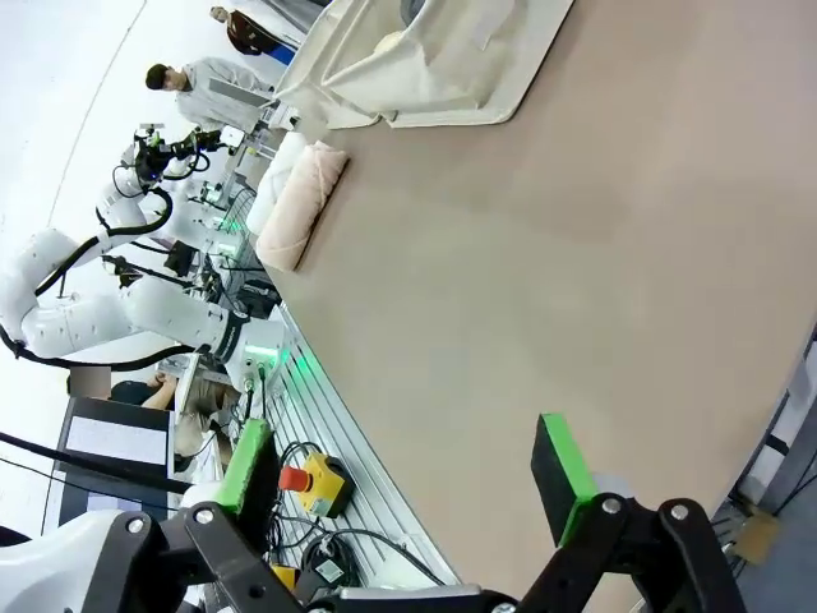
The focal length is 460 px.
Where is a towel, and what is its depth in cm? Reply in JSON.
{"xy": [304, 198], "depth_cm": 69.9}
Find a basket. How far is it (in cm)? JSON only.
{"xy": [434, 70], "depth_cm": 35.7}
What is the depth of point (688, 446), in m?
0.195
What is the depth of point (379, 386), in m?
0.435
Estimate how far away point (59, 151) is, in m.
3.542
